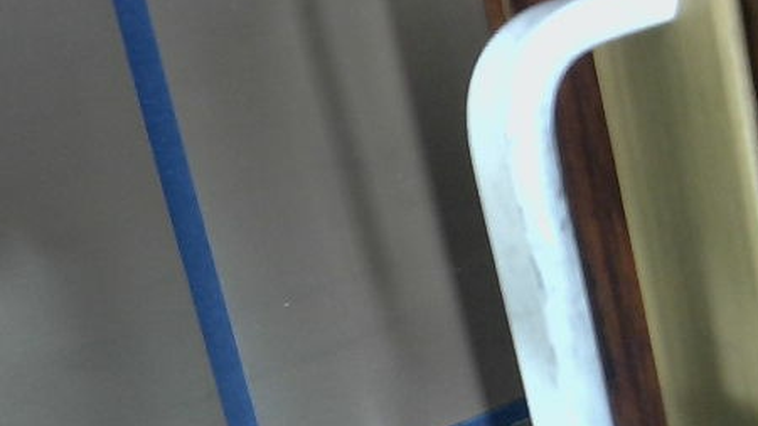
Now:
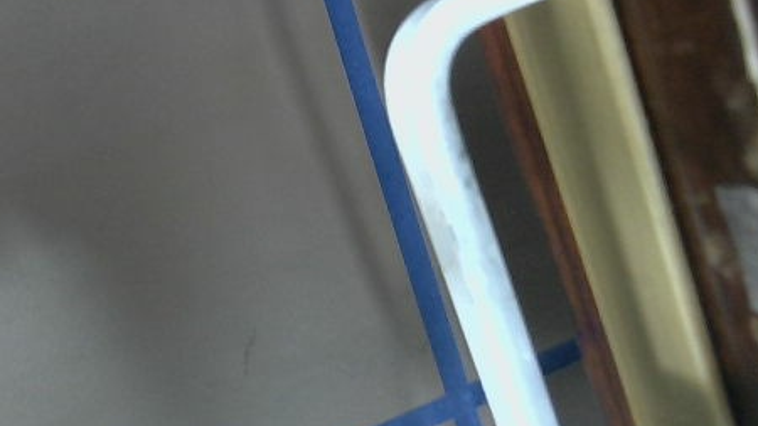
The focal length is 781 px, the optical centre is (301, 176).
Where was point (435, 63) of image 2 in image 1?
moved
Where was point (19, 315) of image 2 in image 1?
out of view
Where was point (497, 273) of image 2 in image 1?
moved
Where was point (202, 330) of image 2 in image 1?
out of view
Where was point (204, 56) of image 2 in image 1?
out of view
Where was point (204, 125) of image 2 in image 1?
out of view
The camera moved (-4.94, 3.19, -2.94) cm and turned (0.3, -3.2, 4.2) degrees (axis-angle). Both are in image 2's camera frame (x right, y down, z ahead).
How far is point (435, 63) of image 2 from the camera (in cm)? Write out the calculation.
Match in image 1: it moved, so can't triangulate
Depth by eye ≈ 12.4 cm
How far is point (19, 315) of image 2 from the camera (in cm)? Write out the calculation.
Match in image 1: out of view, so can't triangulate
Depth by eye ≈ 25.1 cm
